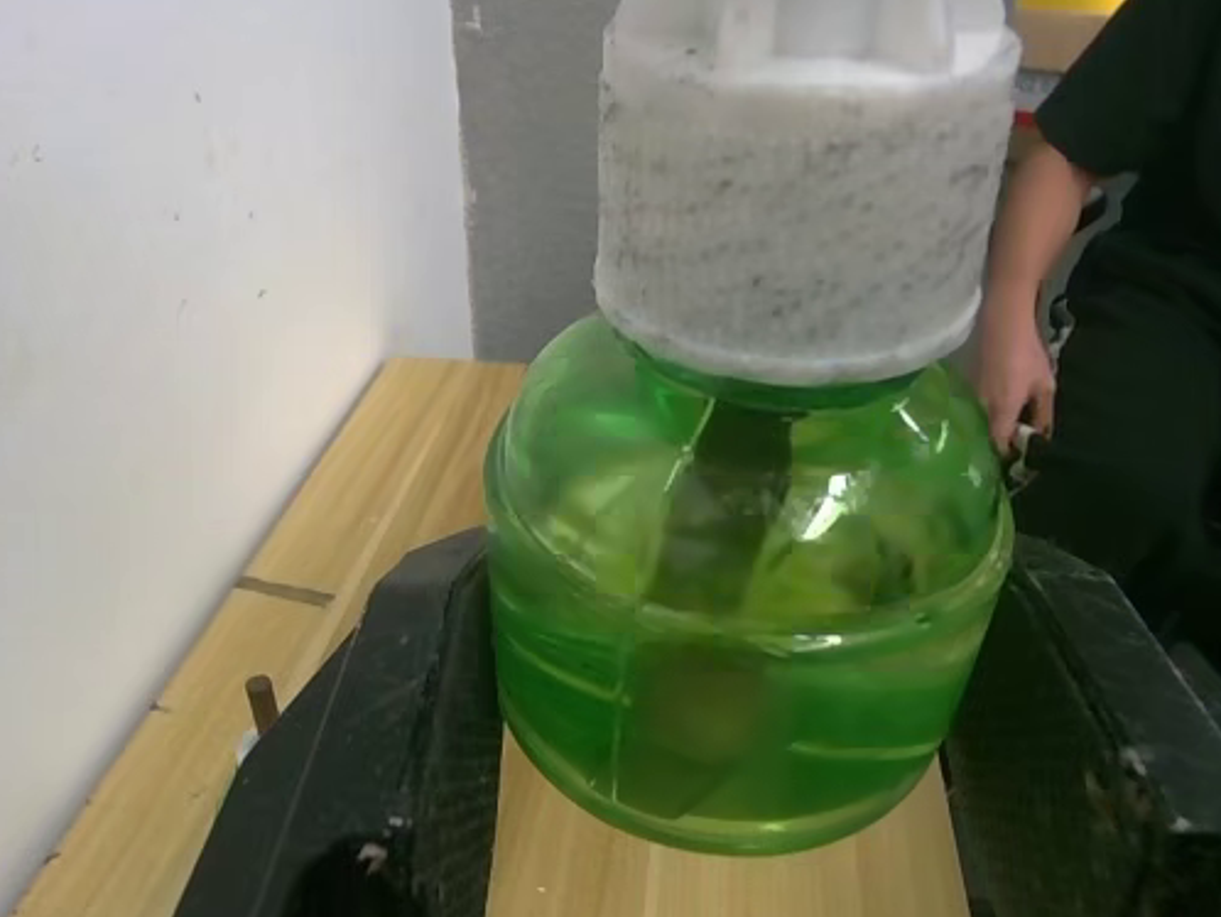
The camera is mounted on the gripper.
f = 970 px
1. Give me the width of the bottle at pixel (773,690), please. I need it in centimetres.
3.7
2. Guess how far the bottle at pixel (773,690) is from the lens. I need it in centimetres.
6.8
